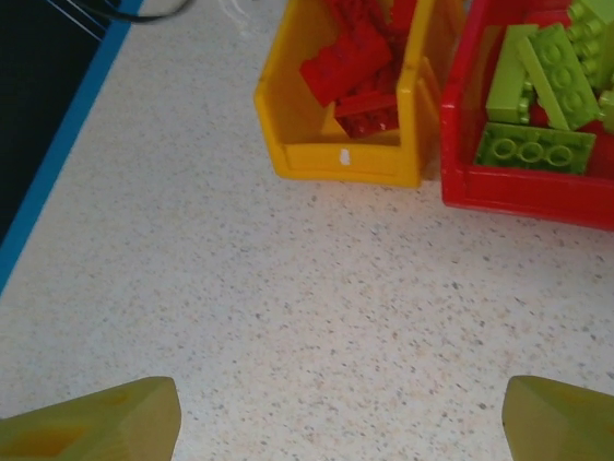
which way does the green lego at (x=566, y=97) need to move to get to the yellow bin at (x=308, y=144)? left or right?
left

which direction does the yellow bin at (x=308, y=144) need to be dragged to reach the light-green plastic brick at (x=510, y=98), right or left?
right

